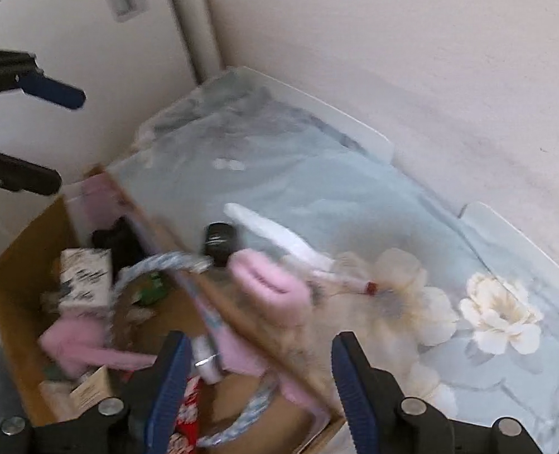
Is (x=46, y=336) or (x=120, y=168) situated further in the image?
(x=120, y=168)

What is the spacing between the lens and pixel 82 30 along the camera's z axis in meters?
0.325

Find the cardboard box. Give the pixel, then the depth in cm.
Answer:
(18, 257), 26.7 cm

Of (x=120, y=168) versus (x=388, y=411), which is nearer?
(x=388, y=411)

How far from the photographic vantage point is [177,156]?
421 mm

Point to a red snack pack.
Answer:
(176, 453)

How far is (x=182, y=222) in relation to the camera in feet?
1.176

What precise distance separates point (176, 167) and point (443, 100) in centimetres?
31.7

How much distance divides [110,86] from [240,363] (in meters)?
0.396

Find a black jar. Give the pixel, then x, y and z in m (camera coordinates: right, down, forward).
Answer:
[221, 238], at (-0.056, 0.011, 0.323)

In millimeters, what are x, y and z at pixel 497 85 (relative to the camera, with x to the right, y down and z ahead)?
(192, -126, 237)

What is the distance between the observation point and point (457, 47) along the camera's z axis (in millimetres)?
247

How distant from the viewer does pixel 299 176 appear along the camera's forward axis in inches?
15.08

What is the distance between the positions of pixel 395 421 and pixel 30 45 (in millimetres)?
470

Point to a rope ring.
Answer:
(147, 266)

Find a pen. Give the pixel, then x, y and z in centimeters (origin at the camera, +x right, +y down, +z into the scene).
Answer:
(343, 283), at (5.8, 5.0, 30.4)

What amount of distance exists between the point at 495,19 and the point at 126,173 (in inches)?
17.52

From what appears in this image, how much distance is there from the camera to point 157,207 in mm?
375

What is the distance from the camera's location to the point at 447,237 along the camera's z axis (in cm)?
32.1

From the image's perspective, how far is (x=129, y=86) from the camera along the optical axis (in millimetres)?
425

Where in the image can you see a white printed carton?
[85,276]

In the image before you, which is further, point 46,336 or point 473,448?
point 46,336

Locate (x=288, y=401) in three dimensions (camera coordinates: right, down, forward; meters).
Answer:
(0.009, 0.139, 0.247)
